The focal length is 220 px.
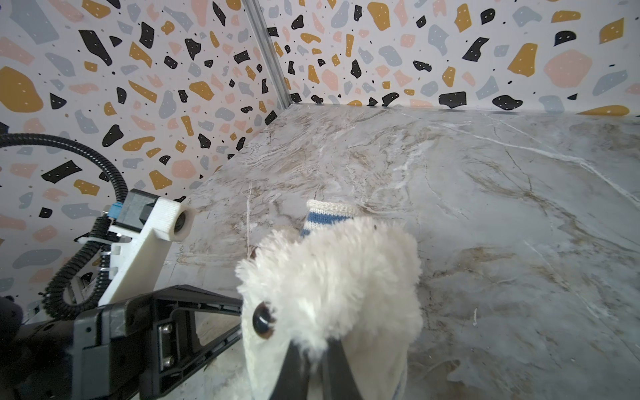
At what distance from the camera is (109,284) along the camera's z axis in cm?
16.5

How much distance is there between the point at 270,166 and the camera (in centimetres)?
55.9

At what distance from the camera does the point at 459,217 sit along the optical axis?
1.073ft

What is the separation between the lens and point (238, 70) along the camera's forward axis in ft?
2.216

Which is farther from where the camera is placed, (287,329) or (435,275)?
(435,275)

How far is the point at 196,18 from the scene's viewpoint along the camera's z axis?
568 millimetres

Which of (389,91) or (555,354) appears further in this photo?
(389,91)

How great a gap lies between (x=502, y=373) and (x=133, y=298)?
0.316 metres

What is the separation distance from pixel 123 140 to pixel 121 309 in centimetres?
52.1

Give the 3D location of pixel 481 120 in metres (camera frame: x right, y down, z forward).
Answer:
(0.334, -0.145, 0.452)

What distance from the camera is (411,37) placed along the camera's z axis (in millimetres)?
494

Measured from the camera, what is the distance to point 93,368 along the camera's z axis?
0.131 m

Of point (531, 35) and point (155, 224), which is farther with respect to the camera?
point (531, 35)

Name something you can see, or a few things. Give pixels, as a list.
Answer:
- dark eye (263, 320)
- striped cuff (329, 212)

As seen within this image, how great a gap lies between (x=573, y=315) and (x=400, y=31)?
0.533 metres

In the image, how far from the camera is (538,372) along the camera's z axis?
205 mm

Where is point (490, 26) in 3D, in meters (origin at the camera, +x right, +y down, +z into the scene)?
(0.322, -0.293, 0.414)

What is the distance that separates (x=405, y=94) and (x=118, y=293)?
0.639 meters
